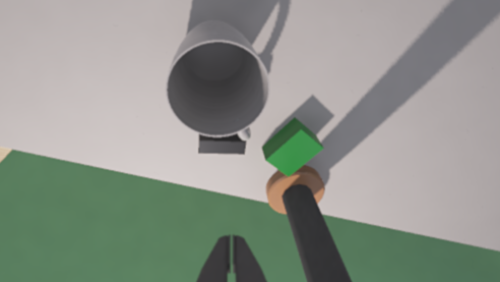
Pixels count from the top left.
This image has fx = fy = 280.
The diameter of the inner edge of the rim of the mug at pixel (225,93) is 82 mm.
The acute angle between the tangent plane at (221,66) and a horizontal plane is 0 degrees.
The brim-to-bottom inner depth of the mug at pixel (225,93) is 109 mm.
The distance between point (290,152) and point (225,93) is 123 mm.
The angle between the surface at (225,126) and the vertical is 1 degree.
